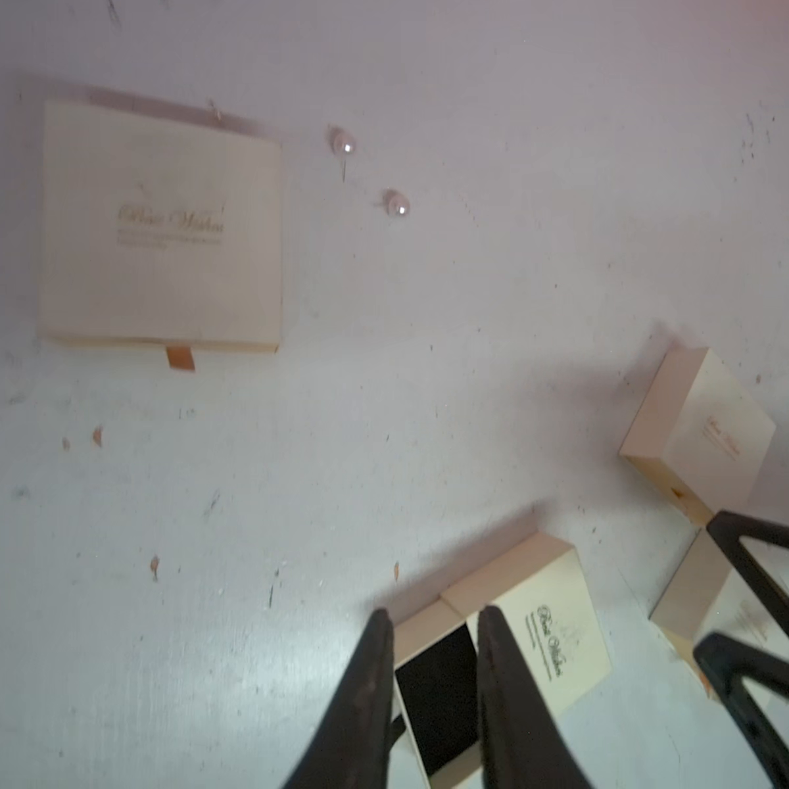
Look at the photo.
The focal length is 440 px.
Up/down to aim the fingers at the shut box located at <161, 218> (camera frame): up
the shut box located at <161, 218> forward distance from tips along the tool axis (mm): 138
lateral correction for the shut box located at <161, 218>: left
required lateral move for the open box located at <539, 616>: right
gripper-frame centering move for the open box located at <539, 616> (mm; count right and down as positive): (64, 135)
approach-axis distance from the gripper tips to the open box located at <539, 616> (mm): 108
